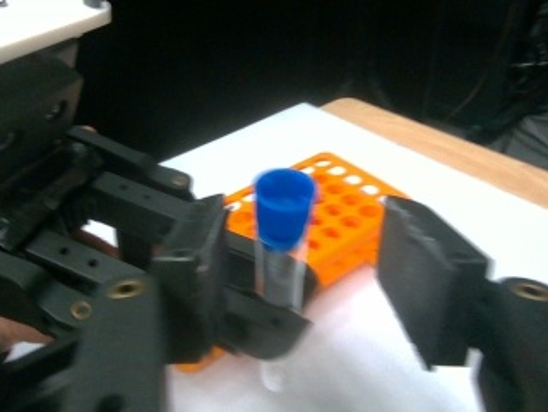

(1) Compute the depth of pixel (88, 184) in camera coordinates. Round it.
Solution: approximately 6 inches
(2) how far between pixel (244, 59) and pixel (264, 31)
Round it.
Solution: approximately 5 inches
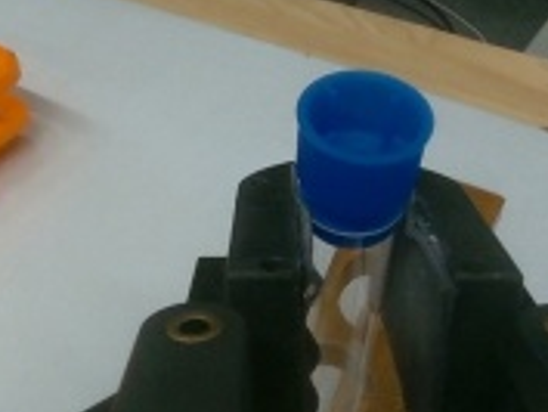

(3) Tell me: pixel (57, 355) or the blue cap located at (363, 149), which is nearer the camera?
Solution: the blue cap located at (363, 149)
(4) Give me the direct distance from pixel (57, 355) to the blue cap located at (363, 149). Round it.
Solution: approximately 8 inches
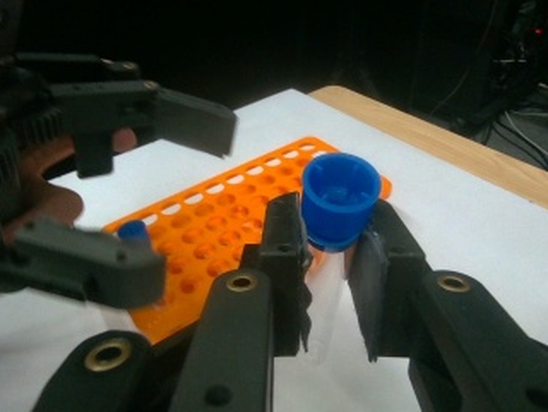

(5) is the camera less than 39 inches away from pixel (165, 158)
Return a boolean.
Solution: true
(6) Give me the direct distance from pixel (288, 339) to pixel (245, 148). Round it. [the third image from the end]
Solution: approximately 17 inches
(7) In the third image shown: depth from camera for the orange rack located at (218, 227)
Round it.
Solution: approximately 13 inches
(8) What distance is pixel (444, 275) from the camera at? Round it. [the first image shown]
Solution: approximately 3 inches
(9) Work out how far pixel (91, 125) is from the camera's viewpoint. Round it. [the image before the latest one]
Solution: approximately 14 inches
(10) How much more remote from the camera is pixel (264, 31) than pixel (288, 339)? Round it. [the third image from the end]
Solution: approximately 46 inches
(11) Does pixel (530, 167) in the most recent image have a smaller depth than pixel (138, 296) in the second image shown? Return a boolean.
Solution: false
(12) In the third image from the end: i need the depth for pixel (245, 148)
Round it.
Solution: approximately 21 inches
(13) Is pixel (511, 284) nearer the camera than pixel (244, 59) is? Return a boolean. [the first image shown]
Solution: true
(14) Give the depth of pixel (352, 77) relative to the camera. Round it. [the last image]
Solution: approximately 64 inches
